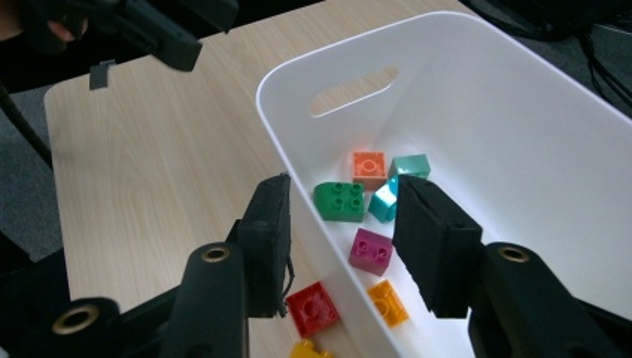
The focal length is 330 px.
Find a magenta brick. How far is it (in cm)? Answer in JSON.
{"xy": [373, 249], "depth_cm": 26.2}
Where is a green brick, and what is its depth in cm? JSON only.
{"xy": [340, 200], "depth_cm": 29.3}
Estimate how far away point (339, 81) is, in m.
0.243
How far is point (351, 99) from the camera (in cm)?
39.4
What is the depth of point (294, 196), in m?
0.185
